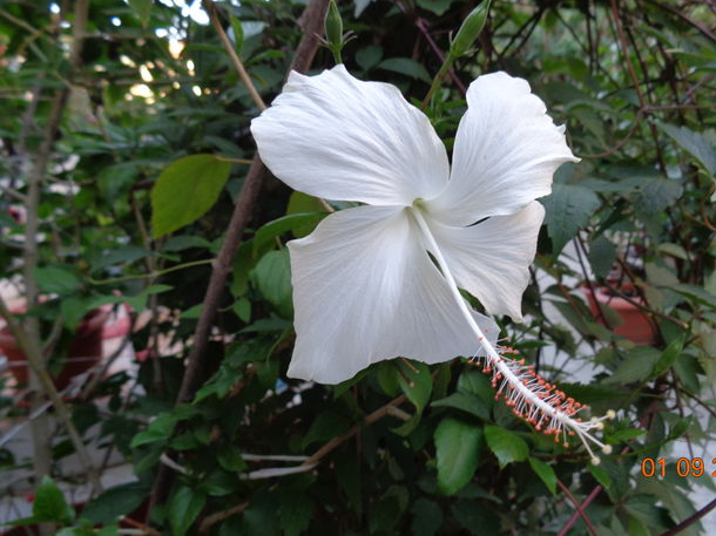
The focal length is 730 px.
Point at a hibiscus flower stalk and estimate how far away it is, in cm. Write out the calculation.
Pixel: (522, 375)
Edges: (412, 207), (593, 462)
Size in the image = √((593 − 412)² + (462 − 207)²) = 313 px
Real size ≈ 8.7 cm
Depth = focal length × real size ÷ size in the image = 730 × 8.7 ÷ 313 = 20.3 cm
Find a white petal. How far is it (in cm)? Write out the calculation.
Pixel: (370, 298)
Edges: (292, 260), (492, 340)
Size in the image = √((492 − 292)² + (340 − 260)²) = 215 px
Real size ≈ 5.8 cm
Depth = focal length × real size ÷ size in the image = 730 × 5.8 ÷ 215 = 19.7 cm
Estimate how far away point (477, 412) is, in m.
0.230
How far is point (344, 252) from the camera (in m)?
0.195
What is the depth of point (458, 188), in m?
0.200
